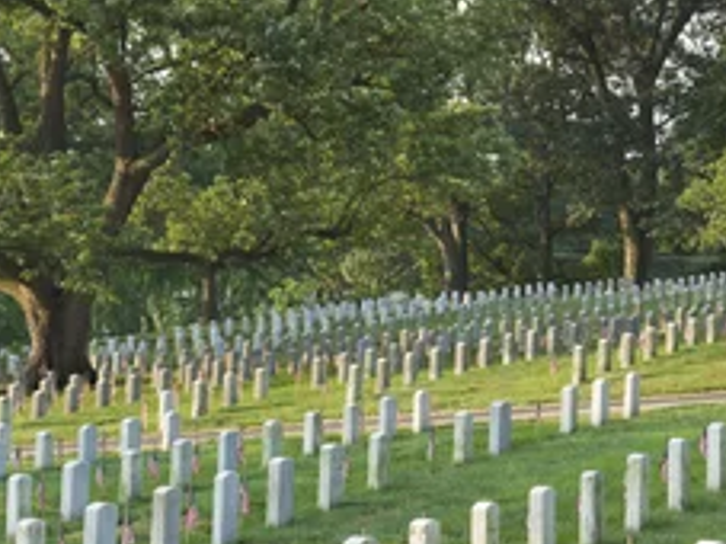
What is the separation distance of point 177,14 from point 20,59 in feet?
24.6

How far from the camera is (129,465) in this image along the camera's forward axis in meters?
16.2

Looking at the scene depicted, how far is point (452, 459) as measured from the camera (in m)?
17.7

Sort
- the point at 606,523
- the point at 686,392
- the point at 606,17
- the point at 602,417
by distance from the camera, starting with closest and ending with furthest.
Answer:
1. the point at 606,523
2. the point at 602,417
3. the point at 686,392
4. the point at 606,17

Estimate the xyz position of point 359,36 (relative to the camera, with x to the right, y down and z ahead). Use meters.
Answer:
(-0.03, -3.04, 24.90)

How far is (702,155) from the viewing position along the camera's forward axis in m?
38.4

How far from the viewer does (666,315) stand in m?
35.1

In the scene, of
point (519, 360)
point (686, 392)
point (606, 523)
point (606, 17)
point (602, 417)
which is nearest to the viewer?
point (606, 523)

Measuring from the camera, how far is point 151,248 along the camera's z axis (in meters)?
29.0

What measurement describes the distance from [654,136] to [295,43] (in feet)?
96.4

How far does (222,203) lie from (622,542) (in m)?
17.7

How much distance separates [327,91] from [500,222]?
33.5 meters

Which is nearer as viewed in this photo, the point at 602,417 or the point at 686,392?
the point at 602,417

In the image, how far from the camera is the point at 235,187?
30.2 m

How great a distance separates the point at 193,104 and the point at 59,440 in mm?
6312

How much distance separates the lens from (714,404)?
21.1 m

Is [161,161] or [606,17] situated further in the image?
[606,17]

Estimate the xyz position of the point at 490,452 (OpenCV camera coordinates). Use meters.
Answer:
(1.16, 1.65, 18.08)

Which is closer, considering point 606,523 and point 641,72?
point 606,523

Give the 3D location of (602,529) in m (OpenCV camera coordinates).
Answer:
(1.58, 1.71, 13.29)

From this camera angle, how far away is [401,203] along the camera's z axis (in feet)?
115

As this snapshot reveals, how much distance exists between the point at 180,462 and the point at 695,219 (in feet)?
109

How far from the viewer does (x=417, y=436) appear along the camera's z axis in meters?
19.1
